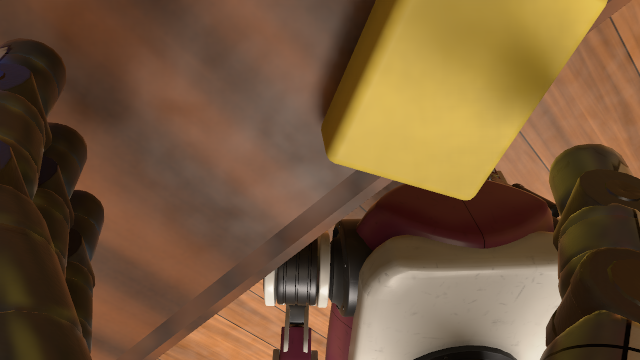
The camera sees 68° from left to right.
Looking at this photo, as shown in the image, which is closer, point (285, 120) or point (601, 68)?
point (285, 120)

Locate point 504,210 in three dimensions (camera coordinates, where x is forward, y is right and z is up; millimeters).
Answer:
(562, 219, -36)

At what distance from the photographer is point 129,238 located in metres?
0.199

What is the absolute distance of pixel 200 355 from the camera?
140.6 cm

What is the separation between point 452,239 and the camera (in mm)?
521

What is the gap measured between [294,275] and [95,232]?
0.438 metres

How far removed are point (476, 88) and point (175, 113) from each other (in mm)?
103

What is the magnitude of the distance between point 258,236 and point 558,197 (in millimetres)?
122

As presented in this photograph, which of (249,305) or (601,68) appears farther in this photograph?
(249,305)

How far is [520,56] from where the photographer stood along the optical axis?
14.3cm

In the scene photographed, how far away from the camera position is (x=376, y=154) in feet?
0.517

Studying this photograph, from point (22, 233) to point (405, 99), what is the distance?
0.113 m

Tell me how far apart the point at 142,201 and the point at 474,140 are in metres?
0.129

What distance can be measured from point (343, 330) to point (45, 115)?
588mm

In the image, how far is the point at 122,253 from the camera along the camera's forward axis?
20.3cm

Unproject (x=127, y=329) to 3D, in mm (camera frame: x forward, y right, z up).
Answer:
(230, -94, -73)

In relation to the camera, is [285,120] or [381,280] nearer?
[285,120]

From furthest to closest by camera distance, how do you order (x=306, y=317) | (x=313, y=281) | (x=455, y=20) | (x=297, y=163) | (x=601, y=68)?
1. (x=601, y=68)
2. (x=306, y=317)
3. (x=313, y=281)
4. (x=297, y=163)
5. (x=455, y=20)

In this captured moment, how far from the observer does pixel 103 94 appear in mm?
163

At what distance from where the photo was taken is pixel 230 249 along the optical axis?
0.208 m

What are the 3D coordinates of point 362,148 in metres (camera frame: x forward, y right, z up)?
(0.156, 0.014, 0.010)

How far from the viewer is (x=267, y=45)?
15.9 centimetres

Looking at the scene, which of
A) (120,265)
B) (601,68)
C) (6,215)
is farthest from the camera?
(601,68)
